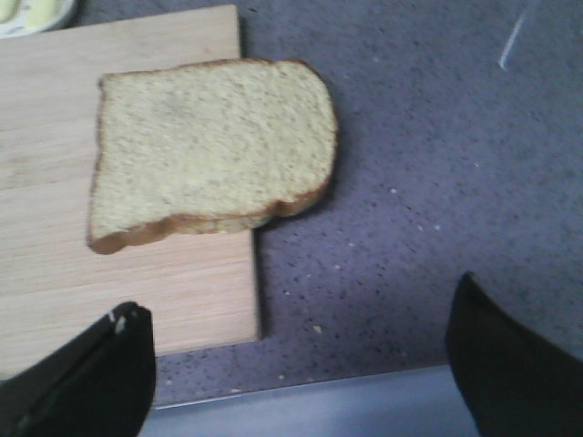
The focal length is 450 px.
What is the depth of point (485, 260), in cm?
24.9
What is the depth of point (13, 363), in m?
0.236
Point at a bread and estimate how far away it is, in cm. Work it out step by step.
Location: (219, 146)
Endpoints: (96, 165), (335, 136)
Span in the image = √((335 − 96)² + (165 − 136)²) = 241 px
Physical span ≈ 13.8 cm
Distance = focal length × physical span ÷ span in the image = 450 × 13.8 ÷ 241 = 25.8 cm
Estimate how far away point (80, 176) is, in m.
0.280
